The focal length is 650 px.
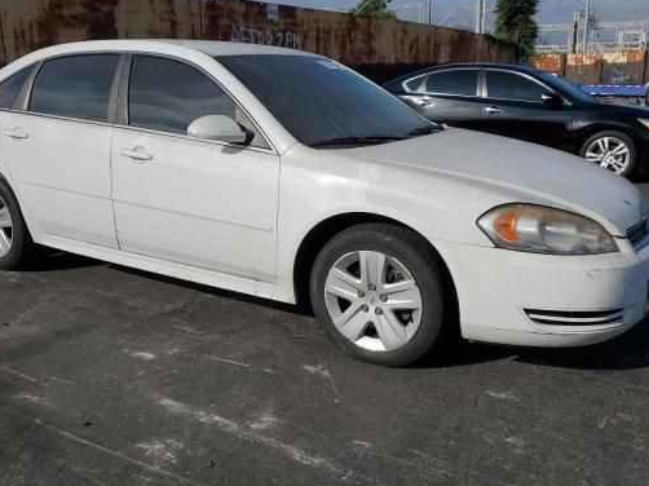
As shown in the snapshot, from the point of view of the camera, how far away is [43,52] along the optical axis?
4.22 metres

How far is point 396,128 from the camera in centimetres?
382

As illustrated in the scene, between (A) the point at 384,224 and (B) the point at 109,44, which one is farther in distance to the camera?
(B) the point at 109,44

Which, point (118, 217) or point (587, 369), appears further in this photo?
point (118, 217)

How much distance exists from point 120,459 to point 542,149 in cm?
287

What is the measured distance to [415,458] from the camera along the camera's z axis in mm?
2400

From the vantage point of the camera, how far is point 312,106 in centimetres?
358

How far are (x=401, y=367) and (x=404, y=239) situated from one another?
62 cm

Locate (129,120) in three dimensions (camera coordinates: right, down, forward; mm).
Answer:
(-1102, -692, 3658)

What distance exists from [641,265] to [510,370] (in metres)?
0.75

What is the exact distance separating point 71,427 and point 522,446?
5.76 feet

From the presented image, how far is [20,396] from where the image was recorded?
279 centimetres

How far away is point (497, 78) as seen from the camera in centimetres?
836

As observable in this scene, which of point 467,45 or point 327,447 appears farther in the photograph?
point 467,45

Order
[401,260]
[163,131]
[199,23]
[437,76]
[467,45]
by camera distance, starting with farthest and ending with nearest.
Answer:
1. [467,45]
2. [199,23]
3. [437,76]
4. [163,131]
5. [401,260]

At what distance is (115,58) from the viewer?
151 inches

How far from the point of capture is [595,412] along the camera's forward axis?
2707 millimetres

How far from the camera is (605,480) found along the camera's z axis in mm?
2275

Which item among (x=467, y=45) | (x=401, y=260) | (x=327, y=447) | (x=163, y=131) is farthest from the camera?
(x=467, y=45)

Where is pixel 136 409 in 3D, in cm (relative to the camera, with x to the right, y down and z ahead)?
(-79, 69, 270)

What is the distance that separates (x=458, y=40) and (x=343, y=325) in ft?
91.9

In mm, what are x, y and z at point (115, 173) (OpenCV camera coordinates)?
(-1178, -390, 3642)

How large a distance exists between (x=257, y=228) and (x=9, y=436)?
142 centimetres
